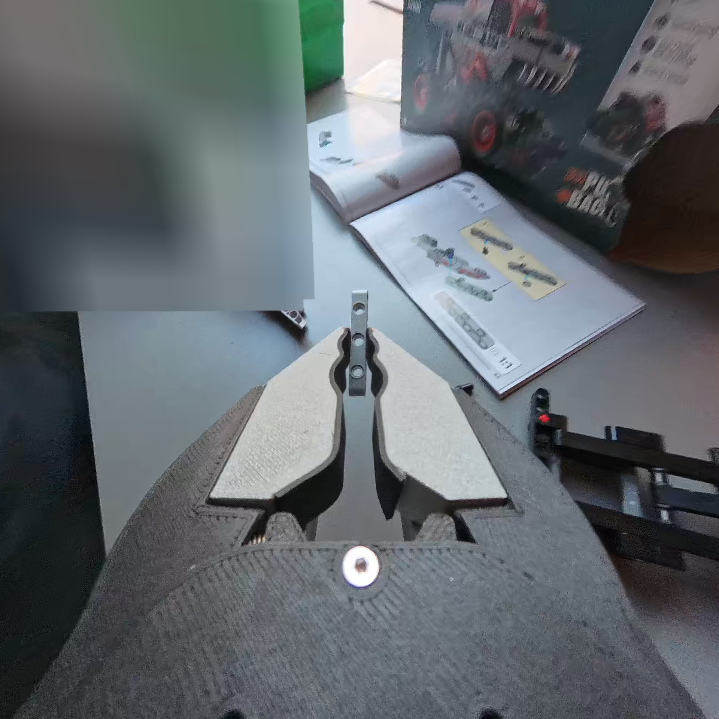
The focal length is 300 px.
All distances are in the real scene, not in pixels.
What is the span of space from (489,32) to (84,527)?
41.7 cm

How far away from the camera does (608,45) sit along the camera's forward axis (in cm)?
17.0

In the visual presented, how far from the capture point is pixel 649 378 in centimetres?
18.2

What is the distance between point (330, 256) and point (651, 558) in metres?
0.260

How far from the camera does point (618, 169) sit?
0.194 meters

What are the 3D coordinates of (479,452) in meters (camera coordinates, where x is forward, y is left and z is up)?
(0.075, -0.030, -0.023)

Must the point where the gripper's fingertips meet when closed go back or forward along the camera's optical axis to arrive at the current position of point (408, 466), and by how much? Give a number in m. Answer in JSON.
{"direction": "back", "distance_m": 0.082}

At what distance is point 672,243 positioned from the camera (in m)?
0.222

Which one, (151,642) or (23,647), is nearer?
(151,642)

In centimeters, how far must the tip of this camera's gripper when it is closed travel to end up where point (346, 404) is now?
5.8

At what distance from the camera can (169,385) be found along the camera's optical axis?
0.687 ft

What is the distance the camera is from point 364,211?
273mm

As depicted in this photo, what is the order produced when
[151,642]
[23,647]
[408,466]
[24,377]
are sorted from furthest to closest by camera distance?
1. [24,377]
2. [23,647]
3. [408,466]
4. [151,642]

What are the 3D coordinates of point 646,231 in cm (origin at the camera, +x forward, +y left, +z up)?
(23.4, -22.3, 10.0)

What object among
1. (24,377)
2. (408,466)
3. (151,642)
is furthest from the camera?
(24,377)

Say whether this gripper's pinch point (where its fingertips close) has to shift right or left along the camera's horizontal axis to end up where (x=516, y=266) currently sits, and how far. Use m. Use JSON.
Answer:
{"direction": "right", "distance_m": 0.122}

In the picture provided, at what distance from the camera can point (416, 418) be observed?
8.5 centimetres

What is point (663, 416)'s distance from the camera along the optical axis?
17.1 cm

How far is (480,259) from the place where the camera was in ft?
0.785

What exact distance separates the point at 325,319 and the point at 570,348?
0.542 ft

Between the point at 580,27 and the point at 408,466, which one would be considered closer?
the point at 408,466

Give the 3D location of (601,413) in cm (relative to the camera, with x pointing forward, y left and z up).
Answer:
(17.5, -14.0, -3.1)

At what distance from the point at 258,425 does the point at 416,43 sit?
1.187 ft

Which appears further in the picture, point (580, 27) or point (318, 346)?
point (580, 27)

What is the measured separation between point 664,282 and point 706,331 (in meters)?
0.043

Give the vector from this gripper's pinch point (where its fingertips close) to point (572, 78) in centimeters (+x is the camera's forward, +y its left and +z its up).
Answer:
(3.8, -13.5, 16.3)

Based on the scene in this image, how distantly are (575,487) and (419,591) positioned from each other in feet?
0.506
